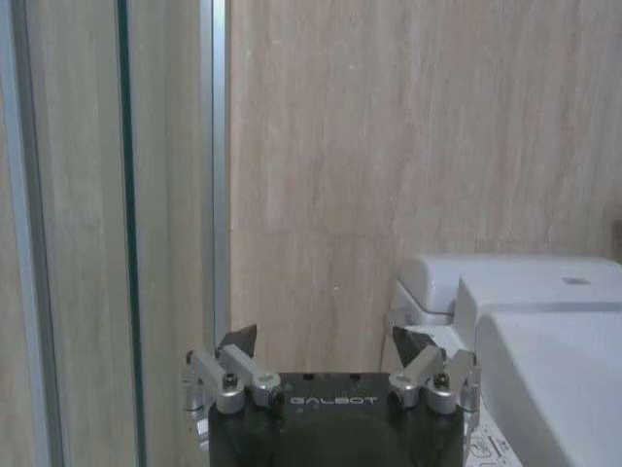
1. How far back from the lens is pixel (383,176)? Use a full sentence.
The camera sees pixel (383,176) at a depth of 70.5 centimeters.
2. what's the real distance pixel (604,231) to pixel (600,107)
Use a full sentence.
The straight-line distance between pixel (604,231) and pixel (600,107) is 22.8 centimeters.
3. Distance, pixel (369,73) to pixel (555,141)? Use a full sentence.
In the real scene, pixel (369,73) and pixel (555,141) are separated by 46.3 centimeters, point to point.
